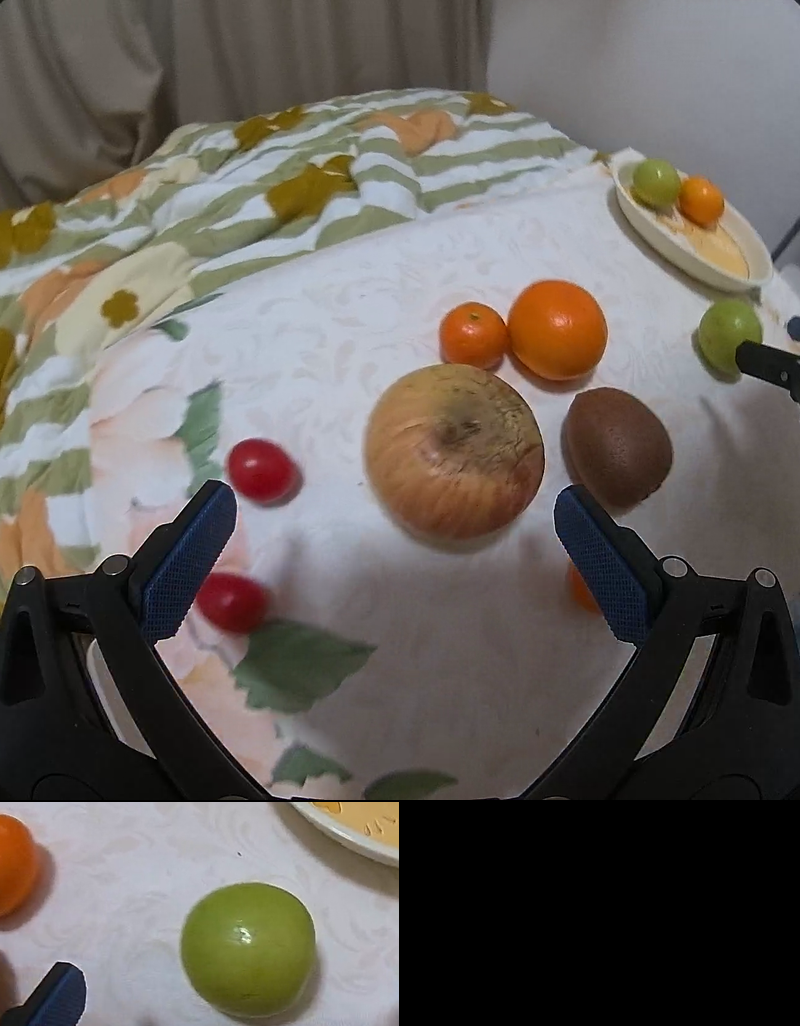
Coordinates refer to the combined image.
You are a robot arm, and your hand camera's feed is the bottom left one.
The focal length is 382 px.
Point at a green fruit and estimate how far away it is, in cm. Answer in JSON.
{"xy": [248, 949], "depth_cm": 12.2}
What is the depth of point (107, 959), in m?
0.168
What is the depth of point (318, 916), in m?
0.175
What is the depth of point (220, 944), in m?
0.124
